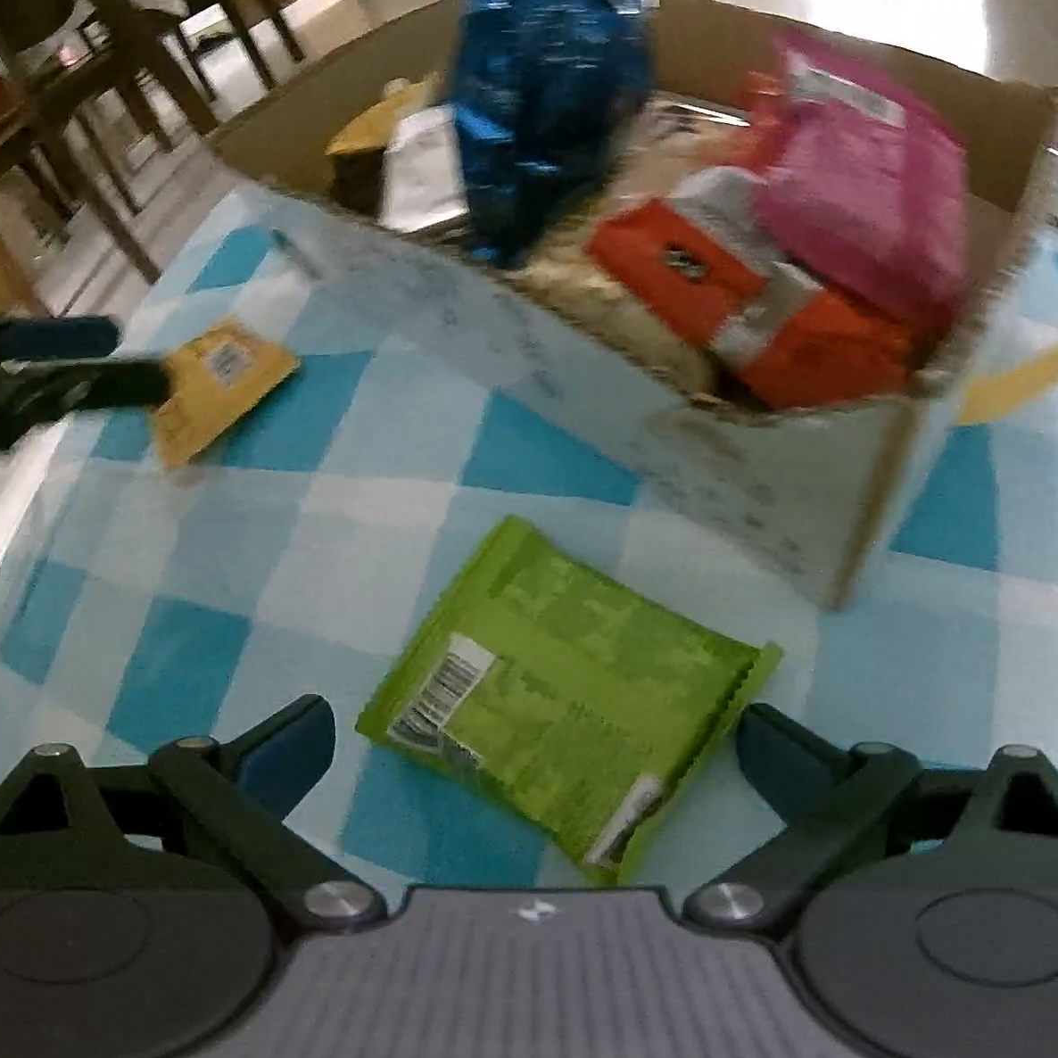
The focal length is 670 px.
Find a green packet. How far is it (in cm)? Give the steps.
Pixel: (546, 688)
Edge pixels: (435, 605), (696, 769)
Size in pixels = √((696 − 435)² + (769 − 605)²) = 308 px
Actual size ≈ 7.6 cm
Depth = focal length × actual size / size in pixels = 670 × 7.6 / 308 = 16.5 cm
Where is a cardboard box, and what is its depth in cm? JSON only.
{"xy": [814, 491], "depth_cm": 11.6}
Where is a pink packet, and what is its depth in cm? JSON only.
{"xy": [863, 196], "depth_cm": 12.7}
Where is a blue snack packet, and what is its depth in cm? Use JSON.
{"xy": [550, 68], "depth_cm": 12.1}
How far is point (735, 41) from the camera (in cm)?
21.5
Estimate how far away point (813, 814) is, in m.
0.07
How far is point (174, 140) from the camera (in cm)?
136.2
